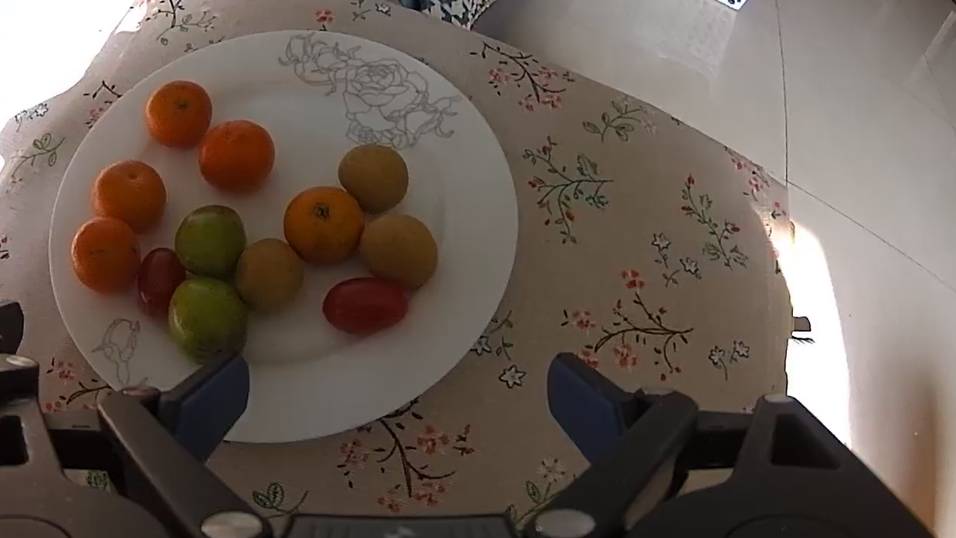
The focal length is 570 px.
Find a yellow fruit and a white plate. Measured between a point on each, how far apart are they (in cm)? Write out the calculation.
Yellow fruit: pixel (398, 250), depth ≈ 20.8 cm
White plate: pixel (322, 92), depth ≈ 27.3 cm
Gap in the image plane ≈ 8.4 cm
Depth gap = 27.3 − 20.8 = 6.5 cm
Total distance = √(gap in the image plane² + depth gap²) = √(8.4² + 6.5²) = 10.6 cm
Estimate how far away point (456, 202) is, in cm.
24.0
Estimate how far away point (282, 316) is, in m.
0.213
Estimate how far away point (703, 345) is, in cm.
22.2
